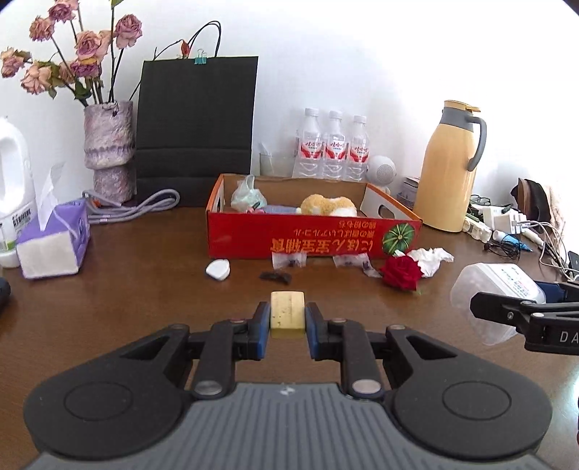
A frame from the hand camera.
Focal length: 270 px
Question: Out of pixel x=263, y=334 and pixel x=212, y=124, which is closer in?
Answer: pixel x=263, y=334

Question: Give an estimate of the distance between pixel x=382, y=47 and pixel x=212, y=124. Measure in m. Digits only.
Answer: 0.500

Question: Find the distance between pixel x=384, y=314 and pixel x=76, y=285. Measure in m. Digits only.
Answer: 0.388

Question: Depth reading at pixel x=382, y=47 in m? Digits only.
Answer: 0.553

Question: Estimate the distance from the camera to pixel x=410, y=175. Measure in m. Digits only.
Answer: 0.737

Question: What's the depth to pixel x=384, y=314 in m? Digits only.
Answer: 0.293

